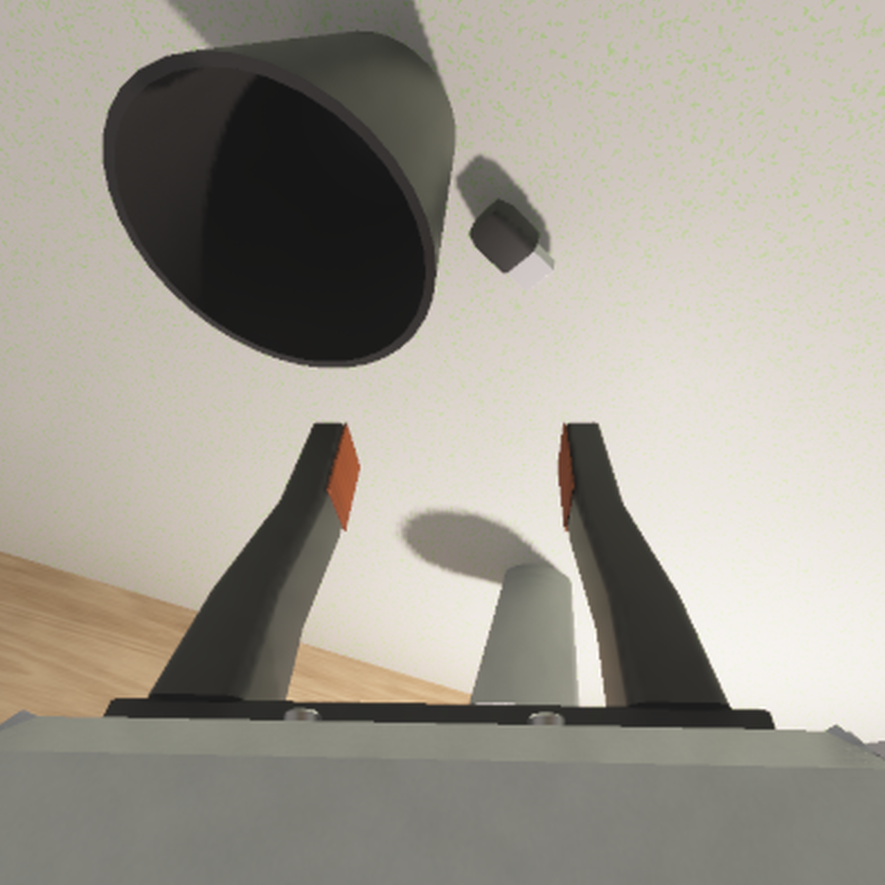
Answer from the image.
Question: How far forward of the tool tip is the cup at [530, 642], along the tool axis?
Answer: about 6.1 centimeters

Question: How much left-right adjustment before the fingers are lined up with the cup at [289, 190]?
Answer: left 7.0 centimeters

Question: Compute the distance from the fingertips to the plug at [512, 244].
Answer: about 10.9 centimeters

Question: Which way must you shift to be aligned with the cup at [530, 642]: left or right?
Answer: right

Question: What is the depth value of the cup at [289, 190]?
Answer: about 19.9 centimeters

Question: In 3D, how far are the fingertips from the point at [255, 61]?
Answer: about 9.7 centimeters

